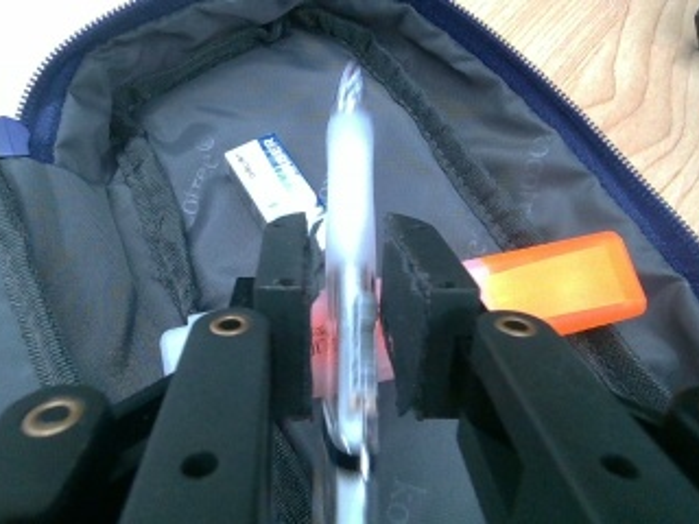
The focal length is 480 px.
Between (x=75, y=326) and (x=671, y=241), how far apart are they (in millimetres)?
158

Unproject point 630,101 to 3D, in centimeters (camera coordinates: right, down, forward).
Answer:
(11.2, -6.5, 19.8)

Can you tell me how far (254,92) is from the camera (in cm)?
16.1

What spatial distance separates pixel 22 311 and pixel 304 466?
7.4 cm

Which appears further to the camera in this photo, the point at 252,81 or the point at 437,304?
the point at 252,81

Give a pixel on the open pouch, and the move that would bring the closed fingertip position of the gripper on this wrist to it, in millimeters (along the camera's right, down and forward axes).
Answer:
(125,219), offset (-71, -15, 28)

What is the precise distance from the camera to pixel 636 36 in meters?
0.215

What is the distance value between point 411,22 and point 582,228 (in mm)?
83

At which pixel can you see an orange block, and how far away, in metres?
(562, 282), 0.123 metres

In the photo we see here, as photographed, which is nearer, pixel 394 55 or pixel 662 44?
pixel 394 55

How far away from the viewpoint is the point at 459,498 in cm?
12.0

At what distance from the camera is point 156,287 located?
13.5cm

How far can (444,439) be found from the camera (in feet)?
0.412

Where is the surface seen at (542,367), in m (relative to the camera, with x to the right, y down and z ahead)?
(0.026, 0.014, 0.066)

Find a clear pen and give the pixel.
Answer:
(350, 219)

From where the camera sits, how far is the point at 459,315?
7.9 centimetres

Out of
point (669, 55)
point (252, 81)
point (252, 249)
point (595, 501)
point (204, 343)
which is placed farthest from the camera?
point (669, 55)

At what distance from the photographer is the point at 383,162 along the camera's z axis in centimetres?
15.5

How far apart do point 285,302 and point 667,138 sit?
184 mm

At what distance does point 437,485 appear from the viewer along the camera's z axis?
121mm
